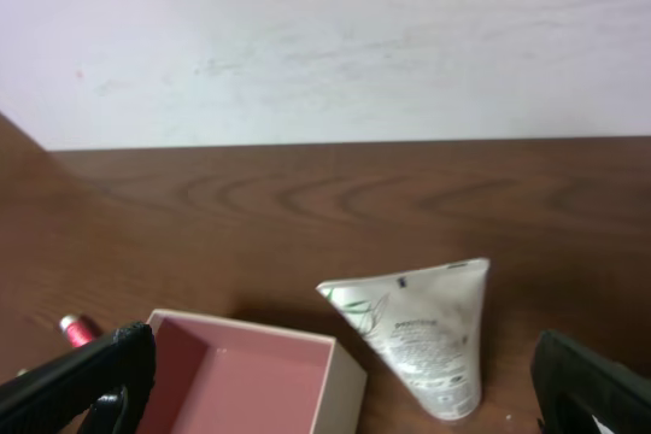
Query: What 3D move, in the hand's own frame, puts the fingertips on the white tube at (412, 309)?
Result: 3.4 cm right, then 4.5 cm down, then 7.7 cm forward.
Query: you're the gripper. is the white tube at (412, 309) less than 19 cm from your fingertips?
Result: Yes.
